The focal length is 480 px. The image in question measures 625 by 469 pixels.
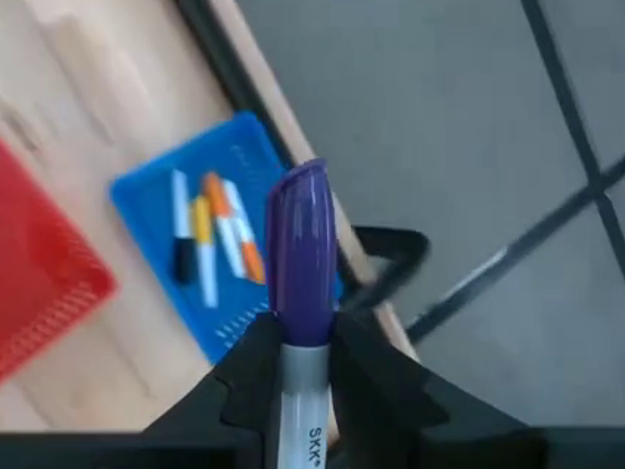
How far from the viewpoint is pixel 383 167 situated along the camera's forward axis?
1458 mm

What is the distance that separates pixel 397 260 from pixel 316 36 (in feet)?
3.549

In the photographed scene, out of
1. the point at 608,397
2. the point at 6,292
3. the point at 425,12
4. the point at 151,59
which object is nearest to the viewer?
the point at 6,292

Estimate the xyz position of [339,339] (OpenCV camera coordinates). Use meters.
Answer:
(0.005, 0.020, 0.091)

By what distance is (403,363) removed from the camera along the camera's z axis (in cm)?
7.9

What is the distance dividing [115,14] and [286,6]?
3.497 feet

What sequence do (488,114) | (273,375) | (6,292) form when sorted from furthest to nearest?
1. (488,114)
2. (6,292)
3. (273,375)

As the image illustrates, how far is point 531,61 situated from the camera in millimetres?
1696

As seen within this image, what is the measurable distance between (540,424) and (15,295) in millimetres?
1937

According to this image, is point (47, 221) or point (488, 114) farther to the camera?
point (488, 114)

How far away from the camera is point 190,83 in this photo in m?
0.368

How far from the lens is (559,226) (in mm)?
1806

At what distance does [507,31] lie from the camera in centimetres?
164.3

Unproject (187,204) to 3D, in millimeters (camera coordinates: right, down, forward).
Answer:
(-97, -23, 362)

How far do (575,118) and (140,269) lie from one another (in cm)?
185.2

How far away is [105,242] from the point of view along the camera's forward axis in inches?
13.57

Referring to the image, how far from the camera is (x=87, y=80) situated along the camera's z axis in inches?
13.17

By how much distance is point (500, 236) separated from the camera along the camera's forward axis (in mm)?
1679

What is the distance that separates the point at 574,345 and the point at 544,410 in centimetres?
26.7

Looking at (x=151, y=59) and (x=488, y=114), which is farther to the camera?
(x=488, y=114)

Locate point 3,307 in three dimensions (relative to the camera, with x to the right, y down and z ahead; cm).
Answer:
(-22.0, 5.2, 31.4)

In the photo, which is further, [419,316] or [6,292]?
[419,316]

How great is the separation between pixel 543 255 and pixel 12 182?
1.788 metres
